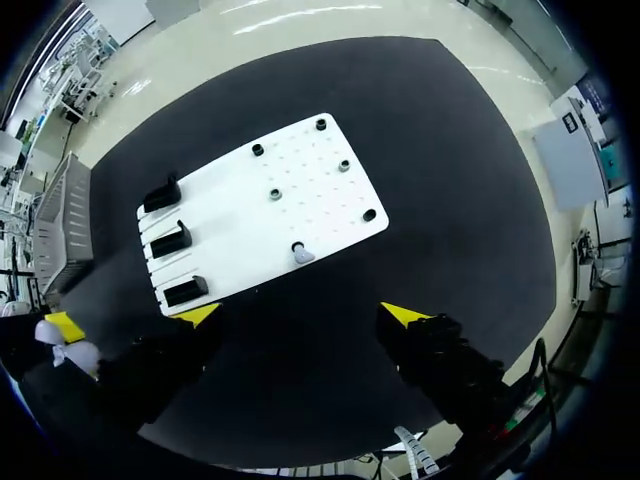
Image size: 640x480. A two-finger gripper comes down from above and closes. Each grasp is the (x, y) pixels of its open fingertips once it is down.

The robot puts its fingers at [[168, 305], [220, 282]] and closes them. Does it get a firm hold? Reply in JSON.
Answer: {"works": true}

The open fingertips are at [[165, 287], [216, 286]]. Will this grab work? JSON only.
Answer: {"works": true}

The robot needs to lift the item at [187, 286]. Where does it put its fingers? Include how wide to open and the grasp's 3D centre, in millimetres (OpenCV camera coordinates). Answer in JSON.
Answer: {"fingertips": [[184, 273], [197, 309]], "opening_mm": 43, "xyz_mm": [-134, 66, 209]}

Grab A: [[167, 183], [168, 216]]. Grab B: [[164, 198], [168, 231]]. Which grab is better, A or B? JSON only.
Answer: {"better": "A", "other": "finger_hits_object"}

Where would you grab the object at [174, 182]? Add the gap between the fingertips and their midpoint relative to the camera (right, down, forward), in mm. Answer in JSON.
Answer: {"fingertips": [[161, 179], [185, 210]], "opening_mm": 69, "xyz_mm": [-170, -50, 223]}

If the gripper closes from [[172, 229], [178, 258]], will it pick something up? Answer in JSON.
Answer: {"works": true}

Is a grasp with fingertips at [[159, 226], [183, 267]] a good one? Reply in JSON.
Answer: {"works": true}

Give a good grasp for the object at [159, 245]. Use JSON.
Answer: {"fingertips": [[173, 226], [181, 259]]}

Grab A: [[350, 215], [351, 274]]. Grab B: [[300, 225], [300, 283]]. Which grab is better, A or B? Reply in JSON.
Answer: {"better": "B", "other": "misses"}

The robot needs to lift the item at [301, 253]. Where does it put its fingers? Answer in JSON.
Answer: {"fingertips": [[296, 272], [312, 239]]}

